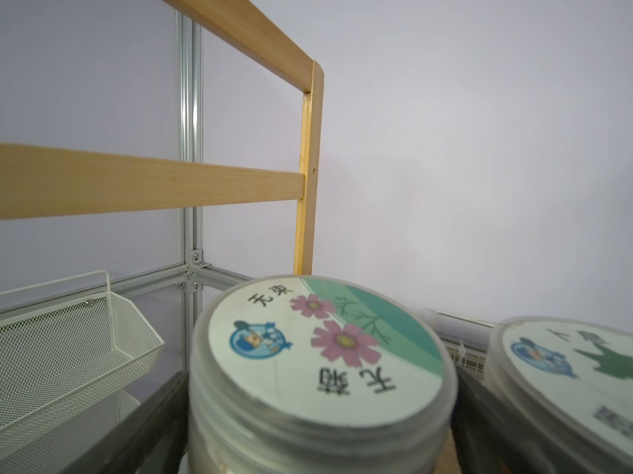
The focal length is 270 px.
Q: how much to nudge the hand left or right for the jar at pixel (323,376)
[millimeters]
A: right 1
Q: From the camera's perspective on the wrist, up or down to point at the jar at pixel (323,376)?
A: up
